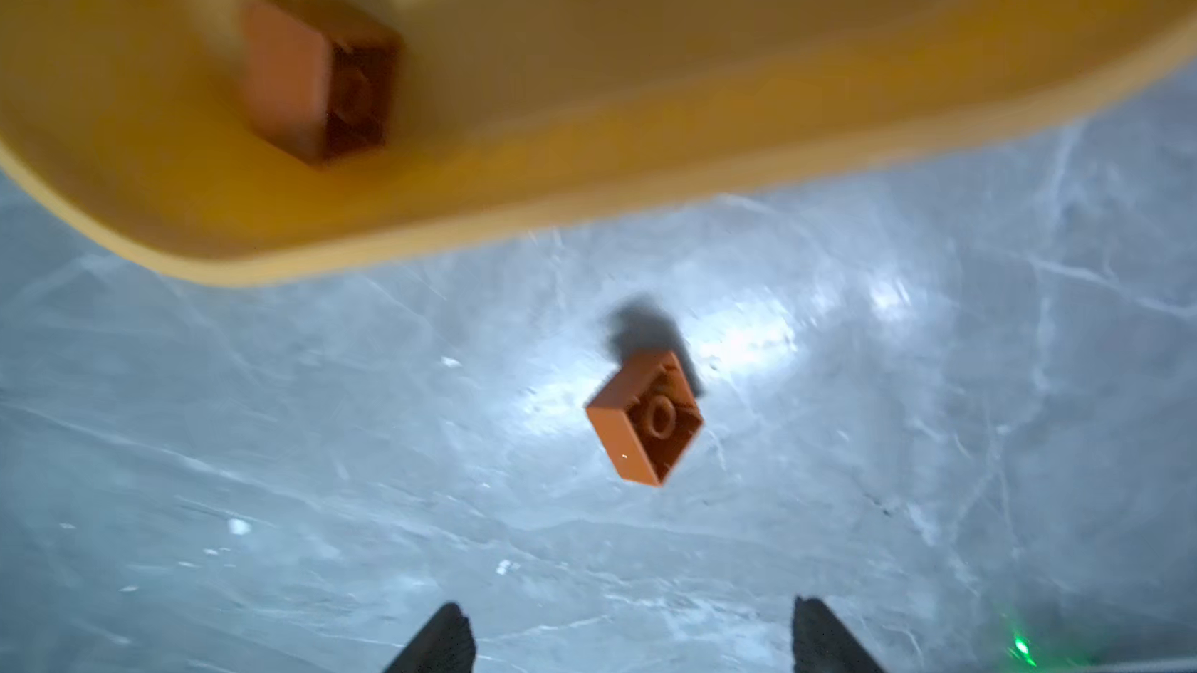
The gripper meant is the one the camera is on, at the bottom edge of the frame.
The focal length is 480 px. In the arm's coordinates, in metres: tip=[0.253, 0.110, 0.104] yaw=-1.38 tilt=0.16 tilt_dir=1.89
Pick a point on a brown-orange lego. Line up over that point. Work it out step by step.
Brown-orange lego: at (644, 411)
Spot straight below the gripper: (663, 400)
Offset right in the picture ≈ -0.006 m
Offset up in the picture ≈ -0.001 m
Picture right, in the arm's axes = (cos(yaw), sin(yaw)) = (cos(-1.38), sin(-1.38)) = (0.190, -0.982)
Picture up, in the arm's axes = (-sin(yaw), cos(yaw)) = (0.982, 0.190)
Move = offset right × picture right + offset up × picture up = -0.006 × (0.190, -0.982) + (-0.001) × (0.982, 0.190) = (-0.002, 0.006) m
Target = tip + move = (0.253, 0.110) + (-0.002, 0.006) = (0.251, 0.116) m
Length of the move = √((-0.002)² + 0.006²) = 0.006 m
Lined up to begin with (within 0.02 m)? 0.006 < 0.02, so yes
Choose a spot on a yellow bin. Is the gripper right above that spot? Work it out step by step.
Yellow bin: at (677, 70)
Spot straight below the gripper: (663, 400)
Offset right in the picture ≈ -0.001 m
Offset up in the picture ≈ 0.093 m
Picture right, in the arm's axes = (cos(yaw), sin(yaw)) = (cos(-1.38), sin(-1.38)) = (0.190, -0.982)
Picture up, in the arm's axes = (-sin(yaw), cos(yaw)) = (0.982, 0.190)
Move = offset right × picture right + offset up × picture up = -0.001 × (0.190, -0.982) + 0.093 × (0.982, 0.190) = (0.091, 0.019) m
Target = tip + move = (0.253, 0.110) + (0.091, 0.019) = (0.344, 0.129) m
Length of the move = √(0.091² + 0.019²) = 0.093 m
Lined up (within 0.02 m)? 0.093 ≥ 0.02, so no
